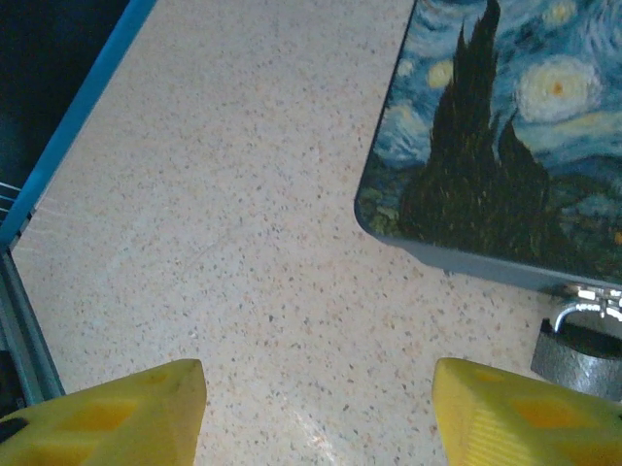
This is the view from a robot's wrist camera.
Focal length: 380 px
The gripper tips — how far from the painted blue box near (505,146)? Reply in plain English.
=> Approximately 9.7 centimeters.
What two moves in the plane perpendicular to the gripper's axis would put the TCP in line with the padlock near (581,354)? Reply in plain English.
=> Shift 9.8 centimeters right and 2.8 centimeters down.
